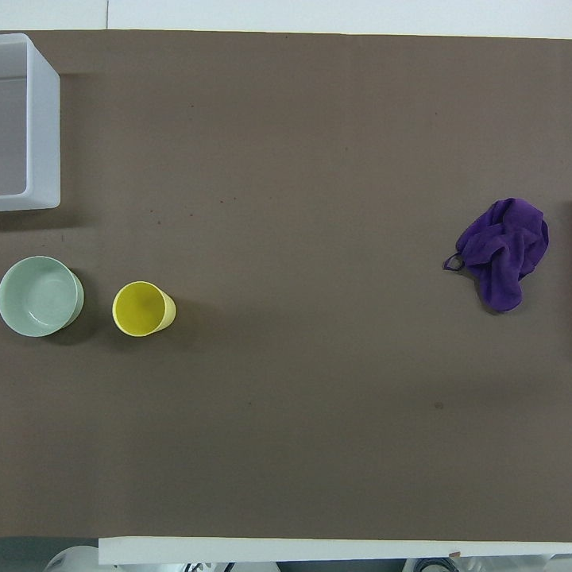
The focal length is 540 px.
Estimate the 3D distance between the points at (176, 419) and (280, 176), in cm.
41.5
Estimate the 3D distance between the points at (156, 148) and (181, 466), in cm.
50.4
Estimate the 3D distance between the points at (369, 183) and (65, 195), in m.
0.48
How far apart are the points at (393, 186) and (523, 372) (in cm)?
35.7
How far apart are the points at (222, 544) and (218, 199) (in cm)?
53.0
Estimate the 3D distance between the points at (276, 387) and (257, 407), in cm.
4.2
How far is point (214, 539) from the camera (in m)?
0.82
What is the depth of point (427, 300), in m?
0.85
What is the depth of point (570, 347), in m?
0.85
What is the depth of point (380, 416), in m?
0.84
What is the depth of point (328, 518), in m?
0.82
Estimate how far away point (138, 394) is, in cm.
83.8
